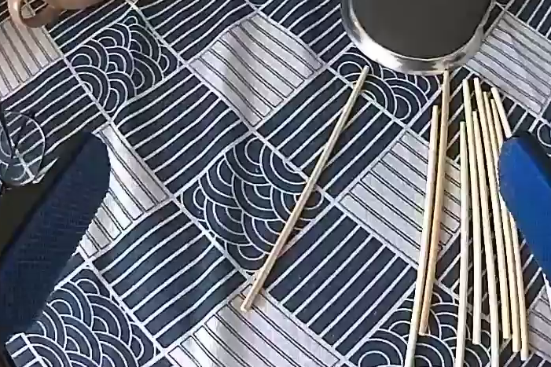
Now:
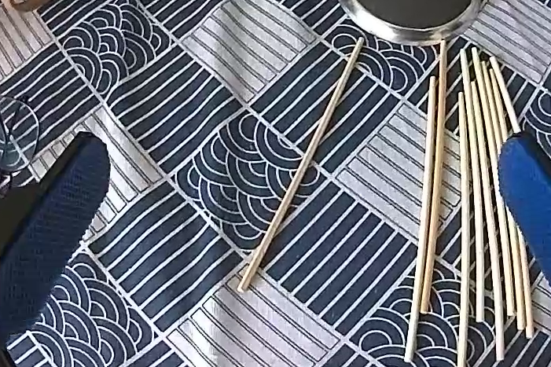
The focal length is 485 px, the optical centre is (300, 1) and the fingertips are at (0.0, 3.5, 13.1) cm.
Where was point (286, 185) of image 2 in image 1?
[290, 208]
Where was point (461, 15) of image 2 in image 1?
[465, 46]
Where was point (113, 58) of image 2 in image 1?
[121, 77]
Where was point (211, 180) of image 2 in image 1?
[217, 201]
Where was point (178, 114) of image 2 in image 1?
[184, 135]
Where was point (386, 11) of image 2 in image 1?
[391, 41]
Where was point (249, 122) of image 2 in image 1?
[255, 146]
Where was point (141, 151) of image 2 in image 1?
[148, 170]
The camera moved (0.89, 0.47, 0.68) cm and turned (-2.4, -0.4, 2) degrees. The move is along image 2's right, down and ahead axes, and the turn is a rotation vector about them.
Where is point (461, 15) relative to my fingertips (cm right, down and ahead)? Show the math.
Match in image 1: (465, 46)
Lens distortion: small
Corrected for the turn = (465, 46) rotated by (2.4, 0.4, -2) degrees = (469, 20)
Parallax in x = 469 - 461 = 8 px, too small to triangulate
Depth by eye ≈ 35.4 cm
Right of the camera ≈ 12.3 cm
Down from the camera ≈ 1.0 cm
From the fingertips = (right, down, depth) - fingertips = (12.3, 1.0, 35.4) - (0.0, 3.5, 13.1) = (12.3, -2.5, 22.3) cm
If I closed now, would that point be between the fingertips? no
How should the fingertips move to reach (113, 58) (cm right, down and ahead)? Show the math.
Match in image 1: (121, 77)
Lens distortion: too large to triangulate
Depth by eye ≈ 33.8 cm
Right of the camera ≈ -13.8 cm
Down from the camera ≈ 4.2 cm
From the fingertips = (right, down, depth) - fingertips = (-13.8, 4.2, 33.8) - (0.0, 3.5, 13.1) = (-13.8, 0.7, 20.7) cm
If I closed now, would that point be between the fingertips? no
